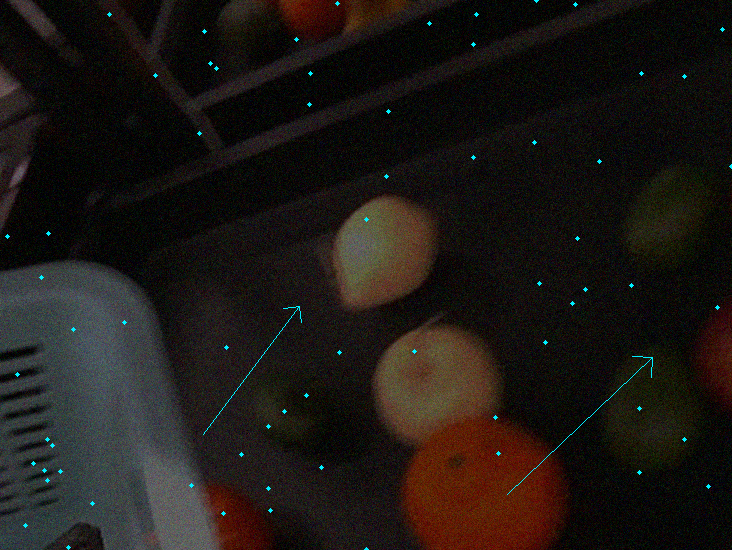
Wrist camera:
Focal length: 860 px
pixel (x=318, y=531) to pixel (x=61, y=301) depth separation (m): 0.267
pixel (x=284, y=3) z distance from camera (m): 1.070
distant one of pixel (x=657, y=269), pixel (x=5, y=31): pixel (x=5, y=31)
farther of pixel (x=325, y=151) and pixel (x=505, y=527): pixel (x=325, y=151)
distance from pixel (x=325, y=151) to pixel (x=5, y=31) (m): 0.295
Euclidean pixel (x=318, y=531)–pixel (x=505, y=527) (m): 0.178
